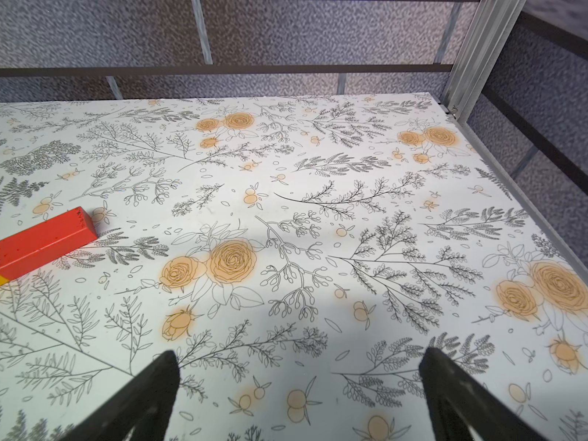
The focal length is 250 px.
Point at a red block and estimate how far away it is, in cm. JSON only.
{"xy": [31, 248], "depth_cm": 19.2}
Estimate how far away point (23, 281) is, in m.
0.190
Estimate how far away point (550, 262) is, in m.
0.200
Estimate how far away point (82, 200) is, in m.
0.242
